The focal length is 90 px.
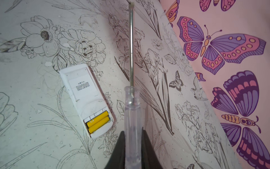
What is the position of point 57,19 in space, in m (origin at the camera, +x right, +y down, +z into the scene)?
(-0.186, -0.145, 0.234)

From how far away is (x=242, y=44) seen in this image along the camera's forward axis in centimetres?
34.4

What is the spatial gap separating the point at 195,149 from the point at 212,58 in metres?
0.353

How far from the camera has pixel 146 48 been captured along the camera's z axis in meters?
0.352

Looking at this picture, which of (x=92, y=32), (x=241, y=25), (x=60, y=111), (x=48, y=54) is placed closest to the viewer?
(x=60, y=111)

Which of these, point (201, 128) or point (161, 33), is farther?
point (161, 33)

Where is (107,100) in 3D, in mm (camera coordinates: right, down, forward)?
(-60, 41, 228)

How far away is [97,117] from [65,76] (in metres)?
0.098

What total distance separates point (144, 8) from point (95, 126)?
0.481 meters

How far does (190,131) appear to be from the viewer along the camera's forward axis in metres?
0.318

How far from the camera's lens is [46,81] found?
18.6 cm

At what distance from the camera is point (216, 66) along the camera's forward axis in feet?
1.360

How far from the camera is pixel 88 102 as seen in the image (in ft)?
0.631

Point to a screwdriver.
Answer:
(132,105)

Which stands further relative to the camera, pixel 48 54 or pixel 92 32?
pixel 92 32

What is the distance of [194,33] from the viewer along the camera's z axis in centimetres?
45.5

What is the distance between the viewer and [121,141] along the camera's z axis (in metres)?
0.077

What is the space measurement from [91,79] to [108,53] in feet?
0.311
